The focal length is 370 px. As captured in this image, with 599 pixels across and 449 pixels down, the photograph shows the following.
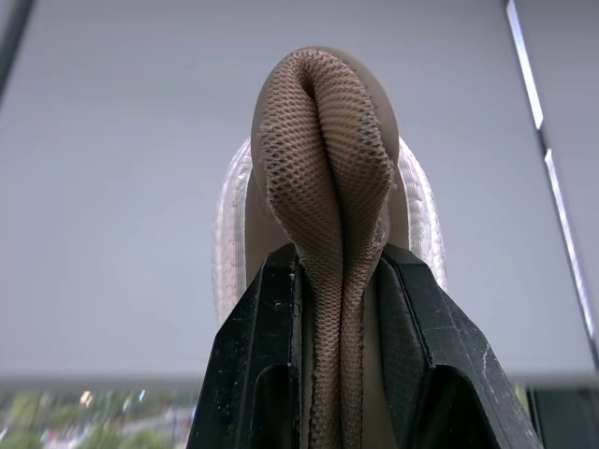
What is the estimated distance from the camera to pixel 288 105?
0.220 ft

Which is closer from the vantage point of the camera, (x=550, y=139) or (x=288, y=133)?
(x=288, y=133)

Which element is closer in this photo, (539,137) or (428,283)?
(428,283)

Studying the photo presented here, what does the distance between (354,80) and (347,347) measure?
0.176 feet

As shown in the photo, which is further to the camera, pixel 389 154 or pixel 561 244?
pixel 561 244

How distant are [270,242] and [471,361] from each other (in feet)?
0.17

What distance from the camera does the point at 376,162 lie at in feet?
0.21

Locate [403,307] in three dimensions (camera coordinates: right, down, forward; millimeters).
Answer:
(19, 15, 69)

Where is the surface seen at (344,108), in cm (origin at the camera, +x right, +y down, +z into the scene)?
(0.8, -2.1, 6.5)

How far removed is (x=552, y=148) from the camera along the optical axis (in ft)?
2.90

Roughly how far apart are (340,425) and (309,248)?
0.130 ft

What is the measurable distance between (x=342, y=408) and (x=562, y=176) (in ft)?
3.35

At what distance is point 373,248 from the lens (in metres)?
0.08

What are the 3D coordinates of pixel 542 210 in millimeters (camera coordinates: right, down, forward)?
(569, -38, 852)

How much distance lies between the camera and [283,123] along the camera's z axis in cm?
6.7

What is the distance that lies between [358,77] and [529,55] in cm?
113.4

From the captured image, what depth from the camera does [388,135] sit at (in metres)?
0.07

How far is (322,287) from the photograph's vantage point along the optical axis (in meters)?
0.08

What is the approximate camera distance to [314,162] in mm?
67

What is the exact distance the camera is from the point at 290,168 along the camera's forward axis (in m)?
0.07
